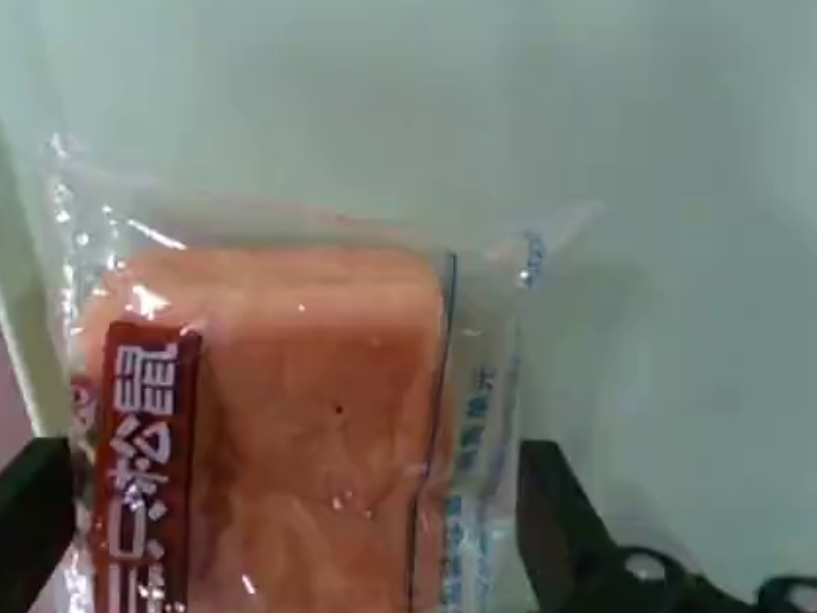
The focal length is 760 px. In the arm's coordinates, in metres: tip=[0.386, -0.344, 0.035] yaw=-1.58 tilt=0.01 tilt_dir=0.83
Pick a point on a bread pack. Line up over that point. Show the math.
Bread pack: at (278, 449)
Spot straight below the gripper: (299, 451)
Error right in the picture ≈ -0.003 m
Error up in the picture ≈ 0.006 m
Picture right, in the arm's axes = (cos(yaw), sin(yaw)) = (cos(-1.58), sin(-1.58)) = (-0.009, -1.000)
Picture up, in the arm's axes = (-sin(yaw), cos(yaw)) = (1.000, -0.009)
Move = error right × picture right + error up × picture up = -0.003 × (-0.009, -1.000) + 0.006 × (1.000, -0.009) = (0.006, 0.003) m
New position = tip + move = (0.386, -0.344) + (0.006, 0.003) = (0.392, -0.341) m
Length of the move = √(0.006² + 0.003²) = 0.007 m
Lined up to begin with (within 0.02 m)? 0.007 < 0.02, so yes
